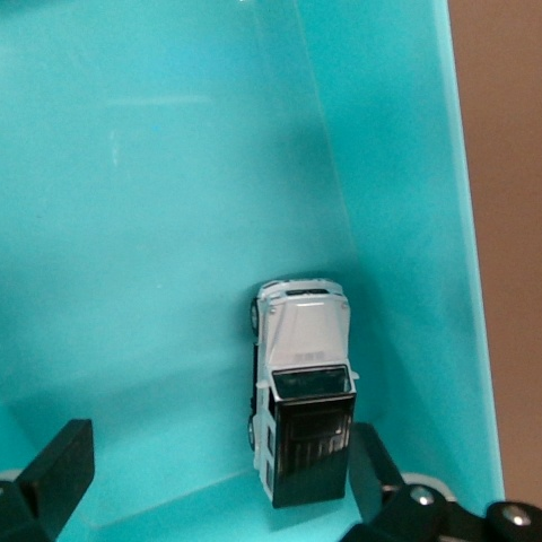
true width of the white jeep toy:
6cm.
physical length of the white jeep toy:
13cm.
distance camera to the turquoise bin:
22cm.
real distance the white jeep toy at [303, 392] to the turquoise bin at [140, 160]:
14cm.
